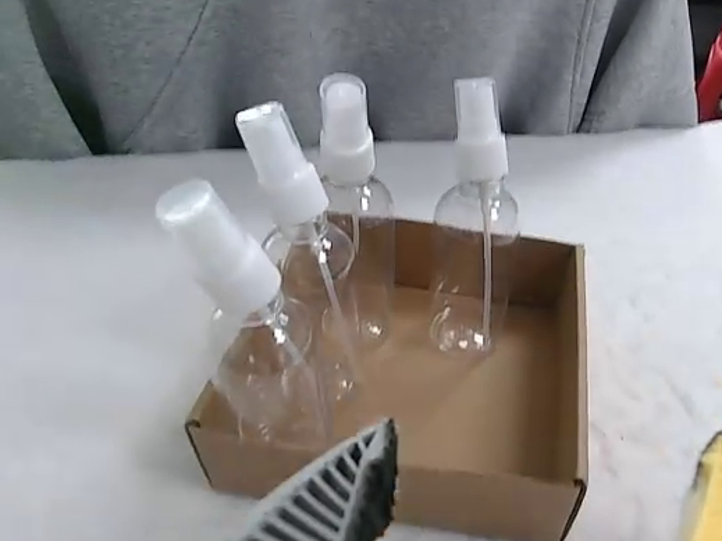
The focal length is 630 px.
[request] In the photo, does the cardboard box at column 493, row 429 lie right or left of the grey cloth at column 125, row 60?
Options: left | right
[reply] right
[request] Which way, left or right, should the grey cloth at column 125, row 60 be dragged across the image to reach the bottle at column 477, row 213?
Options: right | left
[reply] right
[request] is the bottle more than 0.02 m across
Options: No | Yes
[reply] Yes
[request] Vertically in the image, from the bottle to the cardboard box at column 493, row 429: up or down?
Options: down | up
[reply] down
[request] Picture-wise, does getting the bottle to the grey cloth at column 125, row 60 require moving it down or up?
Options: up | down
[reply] up
